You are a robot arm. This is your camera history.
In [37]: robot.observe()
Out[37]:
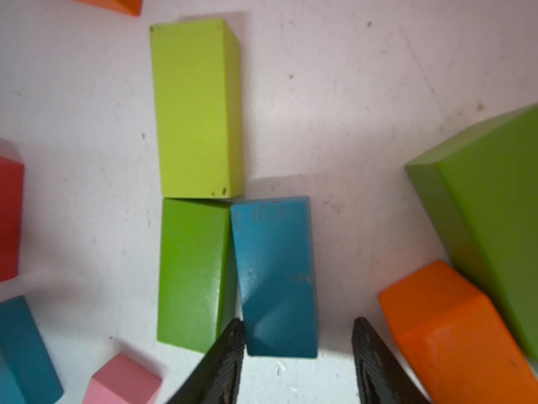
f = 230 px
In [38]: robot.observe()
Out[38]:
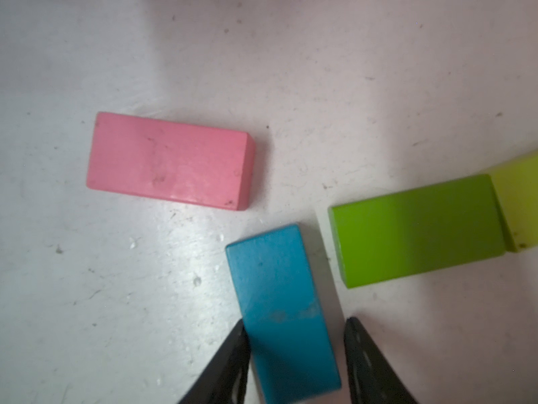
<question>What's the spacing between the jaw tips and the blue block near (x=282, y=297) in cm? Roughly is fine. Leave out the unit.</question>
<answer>2</answer>
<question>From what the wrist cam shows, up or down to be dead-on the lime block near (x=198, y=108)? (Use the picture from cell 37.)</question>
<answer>up</answer>
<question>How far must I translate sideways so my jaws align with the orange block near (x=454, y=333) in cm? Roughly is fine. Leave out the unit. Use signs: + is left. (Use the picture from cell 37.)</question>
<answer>-4</answer>
